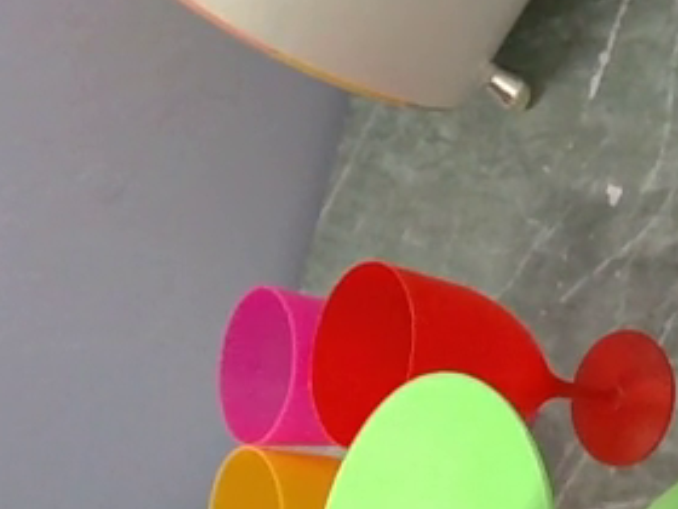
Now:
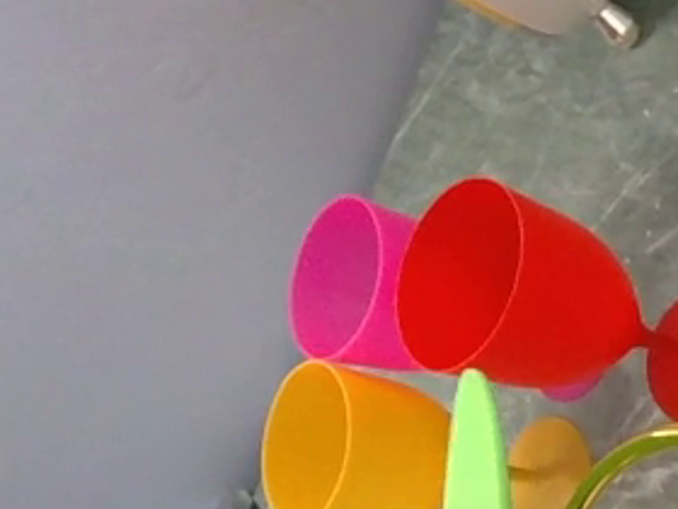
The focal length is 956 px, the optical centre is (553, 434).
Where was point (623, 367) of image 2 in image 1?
[549, 417]
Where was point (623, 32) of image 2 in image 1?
[515, 95]
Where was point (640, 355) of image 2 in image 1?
[562, 404]
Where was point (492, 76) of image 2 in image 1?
[404, 146]
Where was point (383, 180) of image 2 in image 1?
[314, 255]
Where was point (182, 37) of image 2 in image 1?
[103, 142]
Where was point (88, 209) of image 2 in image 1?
[30, 316]
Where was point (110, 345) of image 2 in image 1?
[67, 444]
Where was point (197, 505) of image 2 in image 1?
out of view
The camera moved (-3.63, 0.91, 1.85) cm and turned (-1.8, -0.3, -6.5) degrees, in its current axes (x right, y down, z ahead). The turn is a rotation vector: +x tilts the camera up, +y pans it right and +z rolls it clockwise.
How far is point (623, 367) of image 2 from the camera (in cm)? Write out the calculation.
Same point in image 1: (549, 417)
Lens distortion: small
Corrected for the turn = (549, 417) rotated by (1.8, 0.3, 6.5) degrees = (558, 387)
Disparity in x = 558 - 623 = -65 px
Pixels from centre = 558 - 553 = 5 px
Depth = (focal length · move right - pixels from centre · move ahead) / disparity = (956 · (-3.63) - 5 · 1.85) / (-65) = (-3470.28 - 9.25) / (-65) = -3479.53 / (-65) = 53.5 cm
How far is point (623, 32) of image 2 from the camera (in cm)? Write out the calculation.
Same point in image 1: (515, 95)
Lens distortion: small
Corrected for the turn = (515, 95) rotated by (1.8, 0.3, 6.5) degrees = (560, 59)
Disparity in x = 560 - 623 = -63 px
Pixels from centre = 560 - 553 = 7 px
Depth = (focal length · move right - pixels from centre · move ahead) / disparity = (956 · (-3.63) - 7 · 1.85) / (-63) = (-3470.28 - 12.95) / (-63) = -3483.23 / (-63) = 55.3 cm
